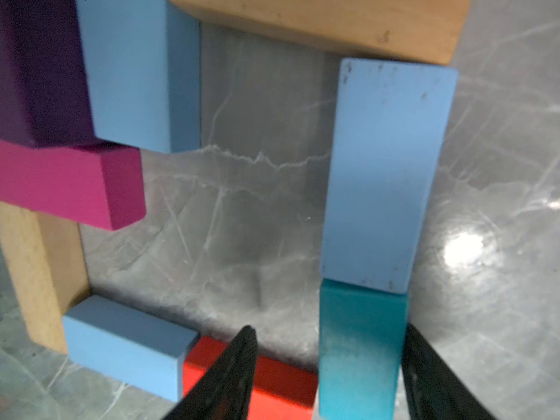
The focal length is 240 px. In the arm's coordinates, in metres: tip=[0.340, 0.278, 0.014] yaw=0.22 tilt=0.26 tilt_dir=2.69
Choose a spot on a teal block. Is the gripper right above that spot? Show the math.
Teal block: at (363, 315)
Where the gripper would land: (316, 341)
Offset right in the image ≈ 0.017 m
Offset up in the image ≈ 0.022 m
Image right, in the arm's axes = (cos(yaw), sin(yaw)) = (cos(0.22), sin(0.22)) = (0.976, 0.218)
Image up, in the arm's axes = (-sin(yaw), cos(yaw)) = (-0.218, 0.976)
Move = offset right * image right + offset up * image up = 0.017 * (0.976, 0.218) + 0.022 * (-0.218, 0.976) = (0.012, 0.025) m
New position = tip + move = (0.340, 0.278) + (0.012, 0.025) = (0.352, 0.303) m
Distance to move = sqrt(0.012^2 + 0.025^2) = 0.028 m
Lined up (within 0.02 m)? 0.028 >= 0.02, so no
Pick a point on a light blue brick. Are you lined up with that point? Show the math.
Light blue brick: at (141, 42)
Where the gripper would land: (316, 341)
Offset right in the image ≈ -0.050 m
Offset up in the image ≈ 0.098 m
Image right, in the arm's axes = (cos(yaw), sin(yaw)) = (cos(0.22), sin(0.22)) = (0.976, 0.218)
Image up, in the arm's axes = (-sin(yaw), cos(yaw)) = (-0.218, 0.976)
Move = offset right * image right + offset up * image up = -0.050 * (0.976, 0.218) + 0.098 * (-0.218, 0.976) = (-0.070, 0.085) m
New position = tip + move = (0.340, 0.278) + (-0.070, 0.085) = (0.270, 0.363) m
Distance to move = sqrt((-0.070)^2 + 0.085^2) = 0.110 m
Lined up (within 0.02 m)? 0.110 >= 0.02, so no
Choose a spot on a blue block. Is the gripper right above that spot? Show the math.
Blue block: at (393, 101)
Where the gripper would land: (316, 341)
Offset right in the image ≈ 0.021 m
Offset up in the image ≈ 0.083 m
Image right, in the arm's axes = (cos(yaw), sin(yaw)) = (cos(0.22), sin(0.22)) = (0.976, 0.218)
Image up, in the arm's axes = (-sin(yaw), cos(yaw)) = (-0.218, 0.976)
Move = offset right * image right + offset up * image up = 0.021 * (0.976, 0.218) + 0.083 * (-0.218, 0.976) = (0.002, 0.086) m
New position = tip + move = (0.340, 0.278) + (0.002, 0.086) = (0.342, 0.364) m
Distance to move = sqrt(0.002^2 + 0.086^2) = 0.086 m
Lined up (within 0.02 m)? 0.086 >= 0.02, so no
